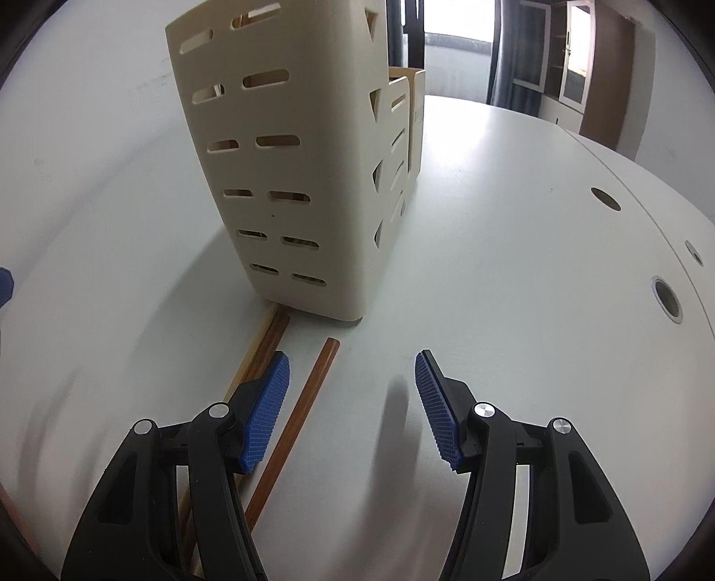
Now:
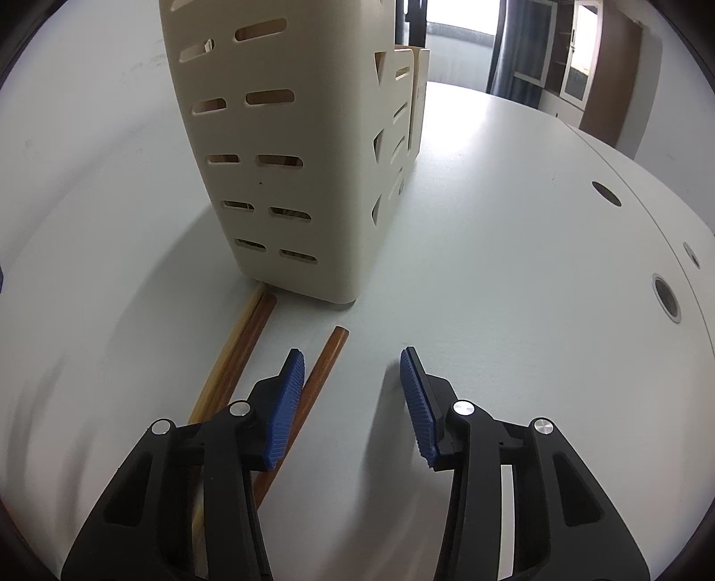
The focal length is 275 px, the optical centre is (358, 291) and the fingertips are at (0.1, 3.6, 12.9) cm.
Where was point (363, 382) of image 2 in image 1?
[371, 391]
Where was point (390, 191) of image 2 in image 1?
[392, 214]
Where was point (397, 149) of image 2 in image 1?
[396, 174]
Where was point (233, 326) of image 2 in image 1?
[250, 344]
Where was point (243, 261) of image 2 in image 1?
[257, 283]
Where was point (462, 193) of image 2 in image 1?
[464, 209]
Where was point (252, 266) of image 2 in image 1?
[266, 287]
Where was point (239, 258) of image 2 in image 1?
[253, 280]
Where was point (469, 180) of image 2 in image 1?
[471, 195]
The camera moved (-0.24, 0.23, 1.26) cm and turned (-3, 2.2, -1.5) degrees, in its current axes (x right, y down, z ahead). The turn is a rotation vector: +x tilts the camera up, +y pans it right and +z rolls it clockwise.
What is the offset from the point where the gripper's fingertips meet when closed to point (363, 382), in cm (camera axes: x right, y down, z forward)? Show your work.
Match in image 1: (371, 391)
Lens distortion: small
With the camera's turn undone = (371, 391) rotated by (3, -2.2, 1.5) degrees = (358, 375)
Shift in y = 375 - 382 = -7 px, too small to triangulate
Depth by eye ~ 12.3 cm
Right of the camera = (x - centre x) * depth / focal length = (363 - 358) * 12.3 / 275 = 0.2 cm
Down from the camera = (y - centre y) * depth / focal length = (382 - 291) * 12.3 / 275 = 4.1 cm
Offset = (right, down, depth) - fingertips = (0.2, 4.1, 12.3) - (0.1, 3.6, 12.9) = (0.1, 0.5, -0.6) cm
If I closed now, would that point be between the fingertips? yes
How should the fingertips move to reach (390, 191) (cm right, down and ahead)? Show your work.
Match in image 1: (392, 214)
Lens distortion: small
With the camera's turn undone = (392, 214) rotated by (3, -2.2, 1.5) degrees = (384, 199)
Shift in y = 199 - 191 = 8 px, too small to triangulate
Depth by eye ~ 15.4 cm
Right of the camera ~ 1.9 cm
Down from the camera ~ -5.9 cm
Offset = (right, down, depth) - fingertips = (1.9, -5.9, 15.4) - (0.1, 3.6, 12.9) = (1.8, -9.5, 2.5) cm
If I closed now, would that point be between the fingertips? no
